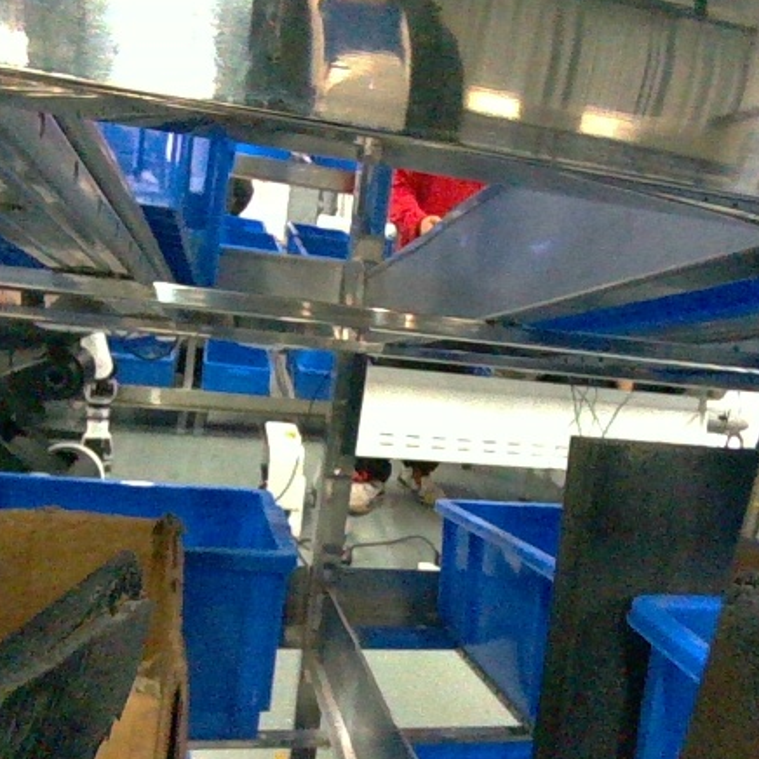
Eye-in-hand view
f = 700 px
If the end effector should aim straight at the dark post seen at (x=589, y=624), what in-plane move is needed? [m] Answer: 0.13m to the right / 0.28m down
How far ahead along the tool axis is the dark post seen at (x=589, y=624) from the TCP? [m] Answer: ~0.26m
